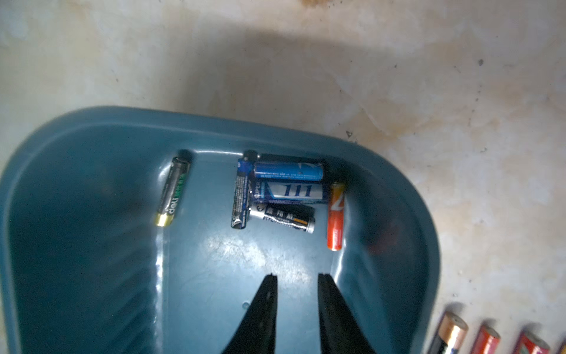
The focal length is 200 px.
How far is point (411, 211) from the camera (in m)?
0.070
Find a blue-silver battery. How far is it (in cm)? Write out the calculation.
Location: (299, 171)
Edge pixels: (253, 169), (323, 172)
Size in the image = sqrt((323 - 253)^2 + (172 - 169)^2) = 70 px
Actual size: about 4.3 cm
Distance from the camera = focal length * actual size / size in the image = 200 * 4.3 / 70 = 12.3 cm
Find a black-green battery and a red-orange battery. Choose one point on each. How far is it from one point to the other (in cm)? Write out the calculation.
Black-green battery: pixel (175, 181), depth: about 12.4 cm
Red-orange battery: pixel (337, 187), depth: about 12.4 cm
Difference across the image: about 10.1 cm
Depth difference = 12.4 - 12.4 = 0.0 cm
Straight-line distance = sqrt(difference across the image^2 + depth difference^2) = sqrt(10.1^2 + 0.0^2) = 10.1 cm
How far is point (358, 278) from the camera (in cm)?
13.0
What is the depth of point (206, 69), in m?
0.122
